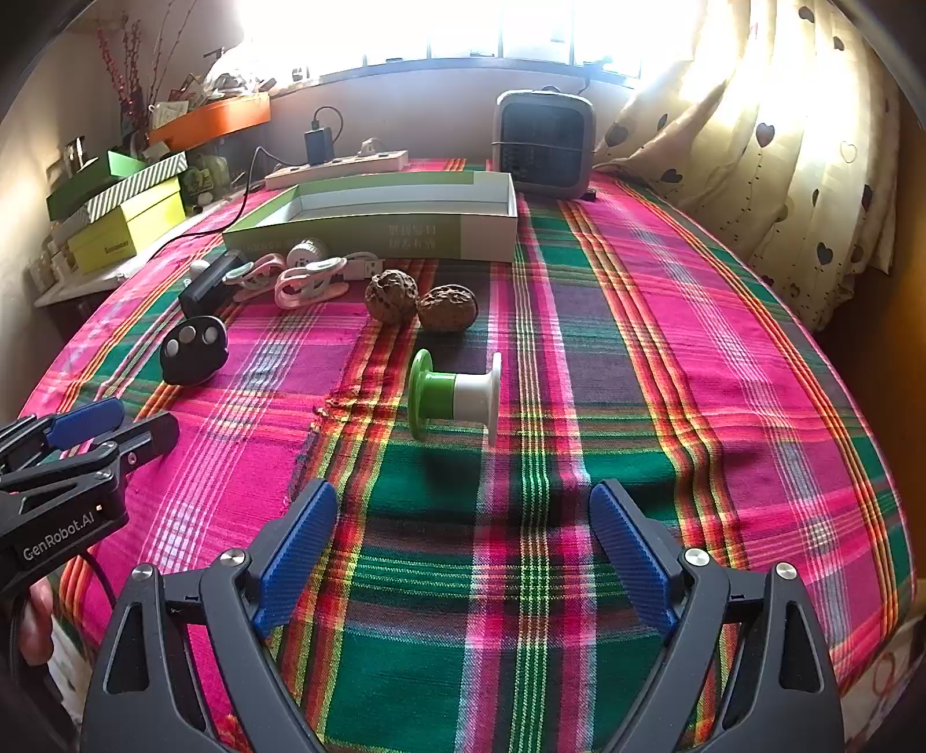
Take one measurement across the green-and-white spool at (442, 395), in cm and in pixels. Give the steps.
Physical size: about 3.1 cm
Edge pixels: (406, 394), (499, 398)
Apparent size = sqrt((499 - 406)^2 + (398 - 394)^2) = 93 px
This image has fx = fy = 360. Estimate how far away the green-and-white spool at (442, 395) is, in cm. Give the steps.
Depth = focal length * physical size / apparent size = 360 * 3.1 / 93 = 12.0 cm
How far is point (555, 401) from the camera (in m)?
0.150
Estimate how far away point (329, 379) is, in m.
0.160
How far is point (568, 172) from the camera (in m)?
0.332
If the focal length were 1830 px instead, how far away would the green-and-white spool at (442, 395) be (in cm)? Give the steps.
Depth = focal length * physical size / apparent size = 1830 * 3.1 / 93 = 61.0 cm
